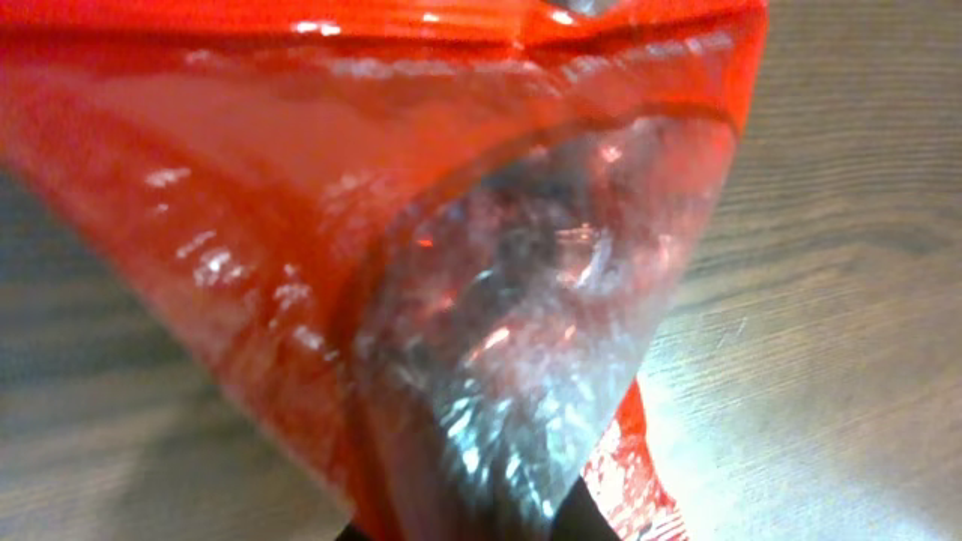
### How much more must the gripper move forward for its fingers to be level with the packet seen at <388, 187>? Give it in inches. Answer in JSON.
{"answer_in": 1.2}

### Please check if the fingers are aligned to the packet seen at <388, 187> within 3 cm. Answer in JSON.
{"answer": false}

